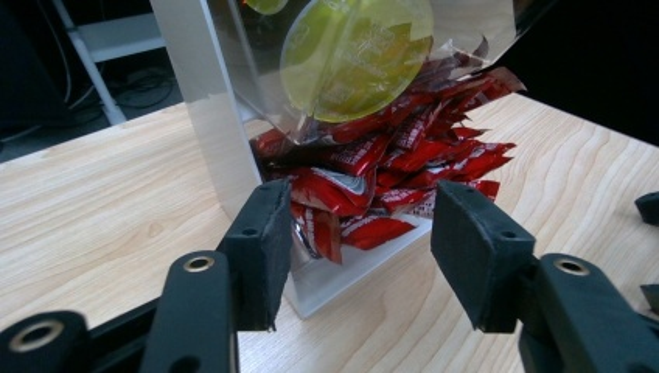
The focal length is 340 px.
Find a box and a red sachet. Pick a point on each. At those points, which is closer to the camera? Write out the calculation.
Box: pixel (299, 66), depth ≈ 10.4 cm
Red sachet: pixel (367, 230), depth ≈ 14.3 cm
Comparison: 10.4 < 14.3
Answer: box
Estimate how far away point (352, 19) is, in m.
0.09
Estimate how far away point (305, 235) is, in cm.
15.6
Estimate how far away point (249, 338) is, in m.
0.20
